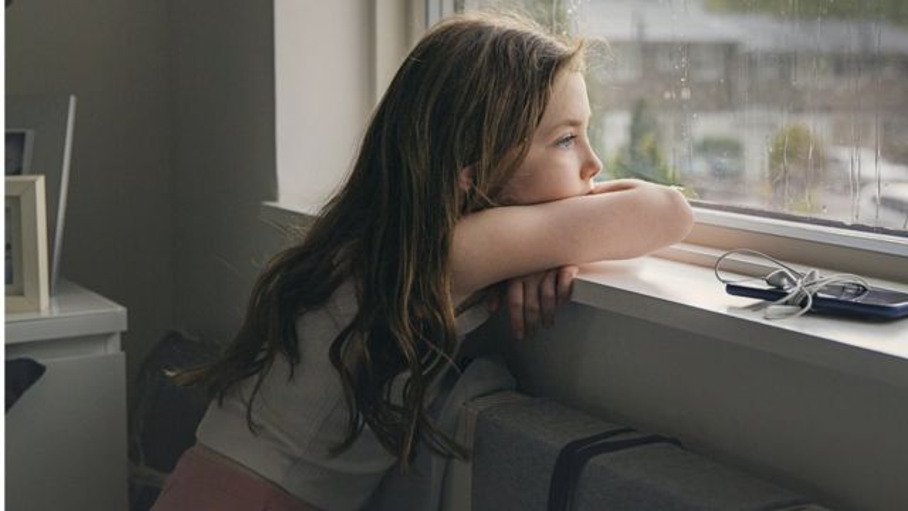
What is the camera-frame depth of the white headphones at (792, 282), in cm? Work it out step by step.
Edges: (717, 256), (863, 293)
Physical span across the line of sight ≈ 12.8 cm
Apparent span = √((863 - 717)² + (293 - 256)²) = 151 px
Focal length ≈ 1210 px
Distance from the camera = focal length × physical span / apparent span = 1210 × 12.8 / 151 = 102.6 cm
